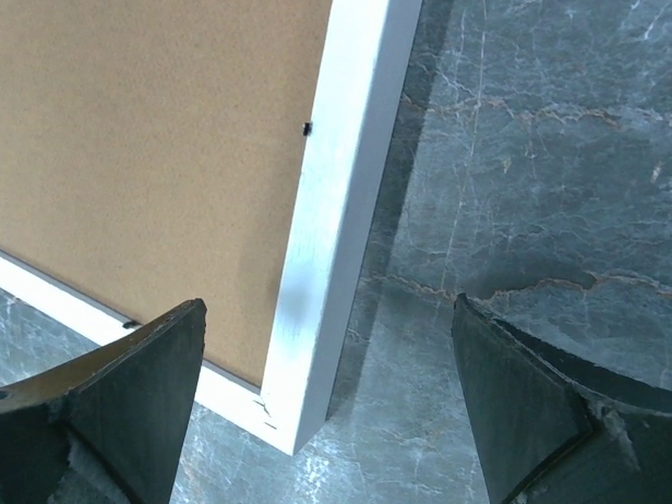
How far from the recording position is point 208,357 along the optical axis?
192mm

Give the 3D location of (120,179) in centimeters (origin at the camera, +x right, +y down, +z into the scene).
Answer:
(-9.1, -3.1, 19.9)

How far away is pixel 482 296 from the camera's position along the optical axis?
0.156 meters

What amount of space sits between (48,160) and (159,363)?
0.162 meters

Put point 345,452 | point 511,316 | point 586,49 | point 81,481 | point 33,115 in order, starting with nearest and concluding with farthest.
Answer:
1. point 81,481
2. point 586,49
3. point 511,316
4. point 345,452
5. point 33,115

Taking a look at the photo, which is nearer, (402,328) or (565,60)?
(565,60)

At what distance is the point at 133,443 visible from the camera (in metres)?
0.094

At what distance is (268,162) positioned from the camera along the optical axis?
0.163m

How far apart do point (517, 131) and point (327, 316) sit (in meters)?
0.085

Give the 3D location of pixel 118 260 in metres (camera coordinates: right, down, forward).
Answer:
(-0.096, 0.004, 0.208)

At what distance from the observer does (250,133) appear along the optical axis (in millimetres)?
165

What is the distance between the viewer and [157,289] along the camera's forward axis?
0.199 m

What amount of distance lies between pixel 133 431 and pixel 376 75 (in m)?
0.112

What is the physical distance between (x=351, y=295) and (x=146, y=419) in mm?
90

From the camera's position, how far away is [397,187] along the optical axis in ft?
0.538

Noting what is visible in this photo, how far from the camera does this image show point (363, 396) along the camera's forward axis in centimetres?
18.4

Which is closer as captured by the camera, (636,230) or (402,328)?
(636,230)

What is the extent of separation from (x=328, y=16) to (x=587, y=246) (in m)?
0.105

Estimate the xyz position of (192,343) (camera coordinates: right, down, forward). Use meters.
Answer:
(-0.041, 0.026, 0.134)

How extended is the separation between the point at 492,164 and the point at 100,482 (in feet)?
0.431

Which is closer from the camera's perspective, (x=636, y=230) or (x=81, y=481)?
(x=81, y=481)

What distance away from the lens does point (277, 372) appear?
0.551 feet

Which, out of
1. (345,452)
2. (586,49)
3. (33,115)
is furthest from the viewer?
(33,115)
